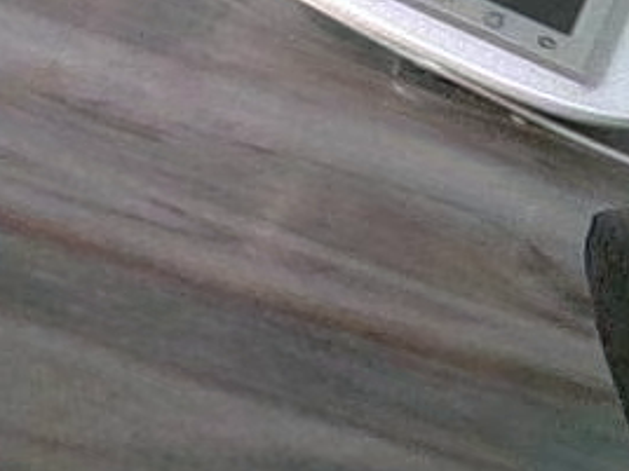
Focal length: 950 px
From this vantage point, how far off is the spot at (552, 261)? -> I'd estimate 36.6 centimeters.
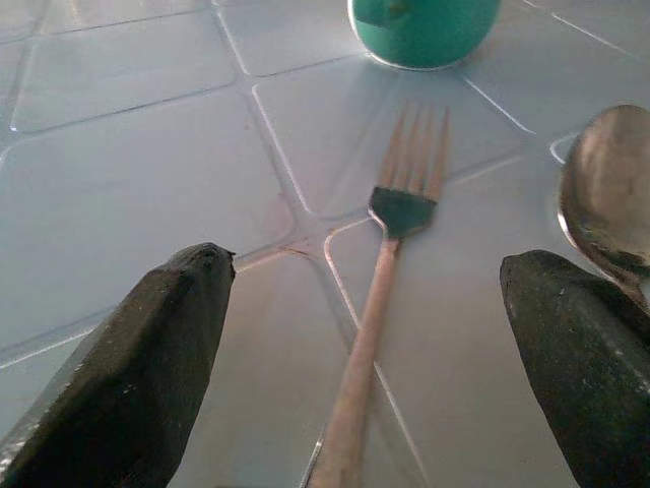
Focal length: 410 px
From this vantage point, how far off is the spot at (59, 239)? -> I'd estimate 12.9 centimeters.
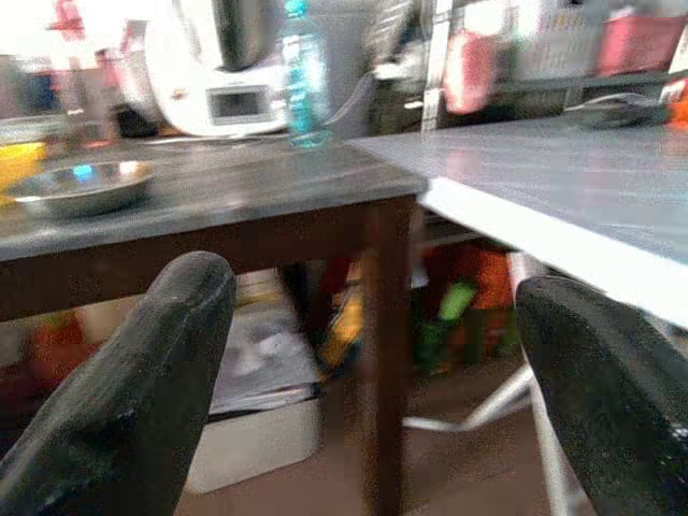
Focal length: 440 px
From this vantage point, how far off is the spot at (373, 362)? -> I'd estimate 69.0 centimeters.
